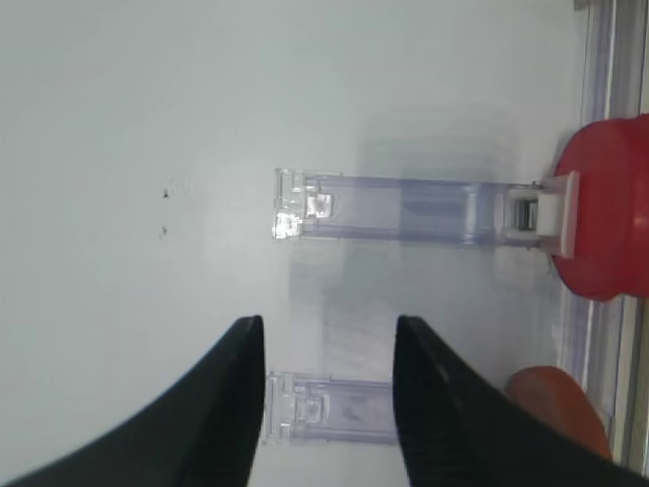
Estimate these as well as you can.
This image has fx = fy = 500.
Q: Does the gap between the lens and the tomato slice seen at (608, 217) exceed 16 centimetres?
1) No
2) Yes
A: 2
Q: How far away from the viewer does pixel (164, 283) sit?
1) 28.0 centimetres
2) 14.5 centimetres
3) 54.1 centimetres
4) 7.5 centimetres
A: 1
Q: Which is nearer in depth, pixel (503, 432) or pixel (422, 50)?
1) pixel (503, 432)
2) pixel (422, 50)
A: 1
